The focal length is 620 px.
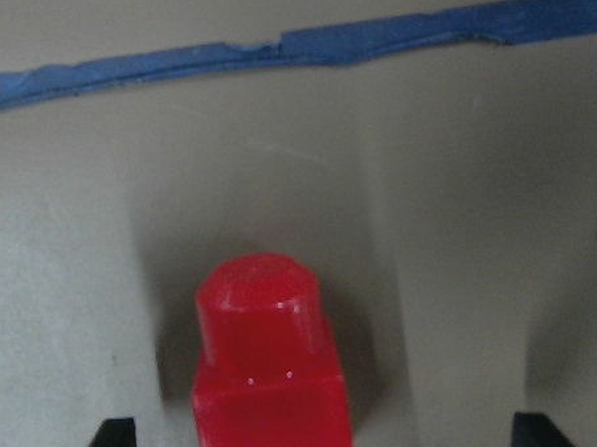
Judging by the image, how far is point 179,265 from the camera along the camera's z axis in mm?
149

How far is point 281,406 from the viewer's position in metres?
0.12

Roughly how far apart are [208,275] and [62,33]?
0.06m

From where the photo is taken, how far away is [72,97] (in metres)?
0.14

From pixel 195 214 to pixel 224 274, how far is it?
0.66 inches

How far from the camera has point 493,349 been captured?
6.26 inches

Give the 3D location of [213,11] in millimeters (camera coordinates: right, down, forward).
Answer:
(-19, -47, 136)

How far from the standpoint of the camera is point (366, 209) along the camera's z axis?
148mm

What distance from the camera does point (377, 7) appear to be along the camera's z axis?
137 mm

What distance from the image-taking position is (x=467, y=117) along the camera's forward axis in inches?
5.69

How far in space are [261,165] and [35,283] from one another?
2.45 inches

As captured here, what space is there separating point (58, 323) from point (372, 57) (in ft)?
0.33

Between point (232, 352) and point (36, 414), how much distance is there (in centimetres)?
6.5

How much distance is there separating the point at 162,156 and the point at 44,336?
0.05 metres

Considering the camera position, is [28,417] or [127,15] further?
[28,417]

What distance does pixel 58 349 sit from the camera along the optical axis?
0.500 feet

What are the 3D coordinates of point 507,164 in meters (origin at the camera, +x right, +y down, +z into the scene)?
(0.050, -0.014, 0.148)

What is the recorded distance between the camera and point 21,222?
0.14 meters

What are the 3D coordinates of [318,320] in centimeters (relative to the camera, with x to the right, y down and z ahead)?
(0.4, 2.2, 13.9)
